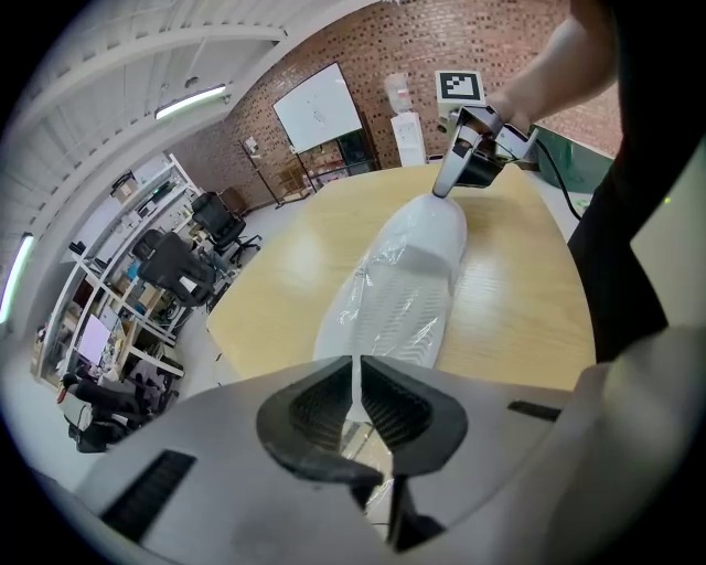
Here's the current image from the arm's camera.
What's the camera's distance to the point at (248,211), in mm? 4428 millimetres
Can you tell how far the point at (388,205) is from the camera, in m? 0.318 metres
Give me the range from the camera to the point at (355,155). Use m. 2.051 metres
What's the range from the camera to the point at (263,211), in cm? 376.4 centimetres
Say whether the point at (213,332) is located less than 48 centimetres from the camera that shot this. Yes
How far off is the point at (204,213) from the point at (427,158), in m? 3.333 metres
